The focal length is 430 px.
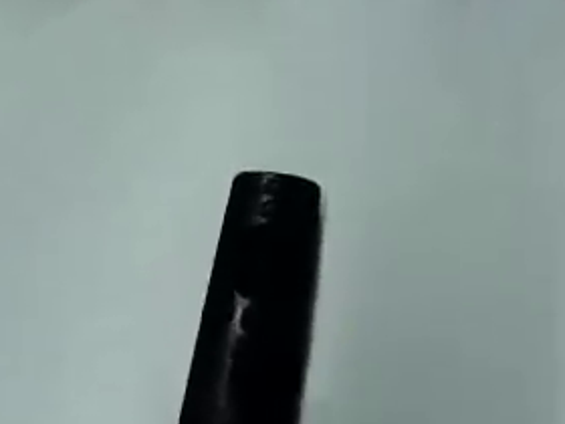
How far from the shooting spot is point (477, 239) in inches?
7.68

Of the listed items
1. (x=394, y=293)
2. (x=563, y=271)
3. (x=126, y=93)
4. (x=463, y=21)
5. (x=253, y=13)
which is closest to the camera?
(x=394, y=293)

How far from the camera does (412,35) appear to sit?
0.295 metres

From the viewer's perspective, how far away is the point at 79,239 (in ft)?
0.563

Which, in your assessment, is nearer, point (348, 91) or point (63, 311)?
point (63, 311)

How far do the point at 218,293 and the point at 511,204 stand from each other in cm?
16.5

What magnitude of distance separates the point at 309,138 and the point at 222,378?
0.129 meters

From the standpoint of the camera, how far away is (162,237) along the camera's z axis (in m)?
0.176

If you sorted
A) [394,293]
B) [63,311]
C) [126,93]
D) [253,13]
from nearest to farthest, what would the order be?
[63,311]
[394,293]
[126,93]
[253,13]

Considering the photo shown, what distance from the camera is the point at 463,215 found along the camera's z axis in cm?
20.2

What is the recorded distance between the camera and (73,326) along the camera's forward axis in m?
0.149

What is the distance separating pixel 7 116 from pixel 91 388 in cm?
17.6

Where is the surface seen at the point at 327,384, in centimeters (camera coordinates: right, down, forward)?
(1.8, 6.3, 14.8)

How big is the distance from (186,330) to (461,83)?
0.781 feet

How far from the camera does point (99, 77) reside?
234 mm

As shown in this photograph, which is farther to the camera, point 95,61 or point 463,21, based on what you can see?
point 463,21

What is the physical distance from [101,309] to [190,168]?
7.8cm

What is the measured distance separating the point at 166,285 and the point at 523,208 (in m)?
0.190

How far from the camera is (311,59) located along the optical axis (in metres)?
0.258

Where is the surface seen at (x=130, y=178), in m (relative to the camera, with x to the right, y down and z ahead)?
(-0.070, -0.017, 0.192)

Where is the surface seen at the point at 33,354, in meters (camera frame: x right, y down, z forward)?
(-0.098, 0.053, 0.141)

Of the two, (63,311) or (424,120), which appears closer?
(63,311)

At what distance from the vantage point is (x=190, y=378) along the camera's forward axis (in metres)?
0.135
